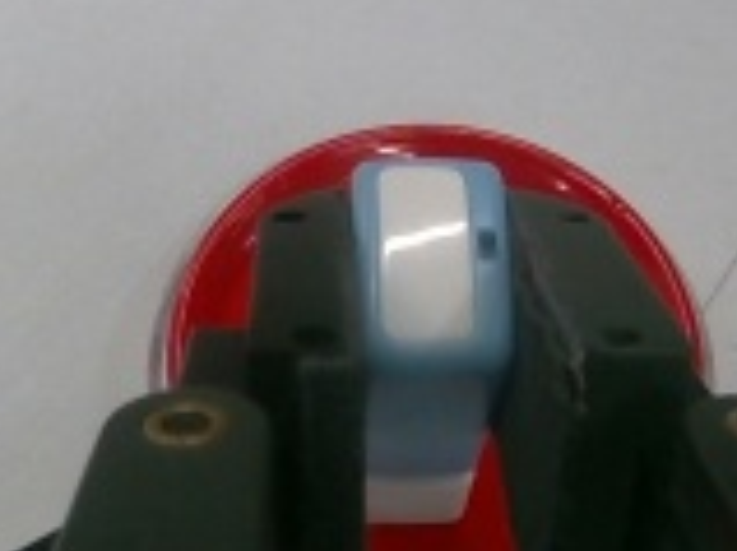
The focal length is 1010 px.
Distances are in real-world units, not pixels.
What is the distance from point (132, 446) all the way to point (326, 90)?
116 millimetres

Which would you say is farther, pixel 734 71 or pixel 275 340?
pixel 734 71

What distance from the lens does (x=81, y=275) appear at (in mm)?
161

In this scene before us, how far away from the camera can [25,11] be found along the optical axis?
0.623 feet

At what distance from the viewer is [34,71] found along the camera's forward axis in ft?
0.599

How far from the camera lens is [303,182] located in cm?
15.3

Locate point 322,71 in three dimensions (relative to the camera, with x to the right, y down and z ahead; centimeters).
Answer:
(-0.8, -3.6, 18.4)

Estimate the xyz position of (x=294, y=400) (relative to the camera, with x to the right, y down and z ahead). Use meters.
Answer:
(-0.006, 0.011, 0.084)

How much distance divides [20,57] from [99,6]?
0.059ft

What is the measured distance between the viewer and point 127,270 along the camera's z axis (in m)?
0.162

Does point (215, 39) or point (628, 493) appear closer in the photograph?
point (628, 493)

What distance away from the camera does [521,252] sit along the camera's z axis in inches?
4.10

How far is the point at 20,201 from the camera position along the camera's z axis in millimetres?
168

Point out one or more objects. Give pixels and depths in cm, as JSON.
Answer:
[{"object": "blue-white stamp", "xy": [424, 284], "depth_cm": 10.4}]

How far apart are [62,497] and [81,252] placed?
1.65 inches

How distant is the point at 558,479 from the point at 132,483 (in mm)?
37

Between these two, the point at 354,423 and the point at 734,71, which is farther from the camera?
the point at 734,71

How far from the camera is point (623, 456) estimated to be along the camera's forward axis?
0.085m
